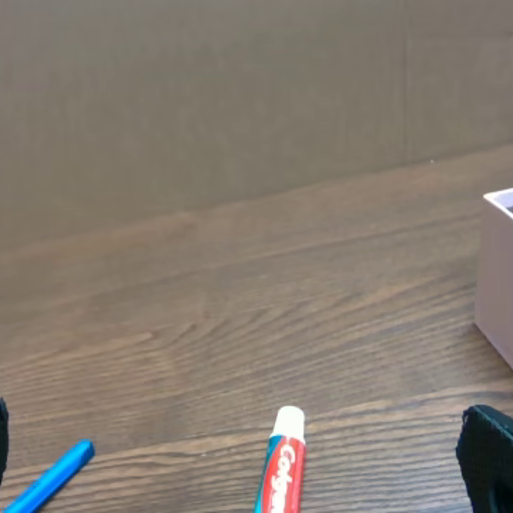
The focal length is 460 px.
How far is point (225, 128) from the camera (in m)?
0.56
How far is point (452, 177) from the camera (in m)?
0.55
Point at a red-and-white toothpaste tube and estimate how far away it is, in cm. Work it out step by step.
Position in the image: (284, 465)
Edge pixels: (266, 458), (303, 462)
Size in pixels = sqrt((303 - 266)**2 + (462 - 458)**2) = 37 px
Actual size ~ 2.0 cm
Depth = focal length * actual size / size in pixels = 460 * 2.0 / 37 = 24.9 cm
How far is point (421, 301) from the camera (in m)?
0.37
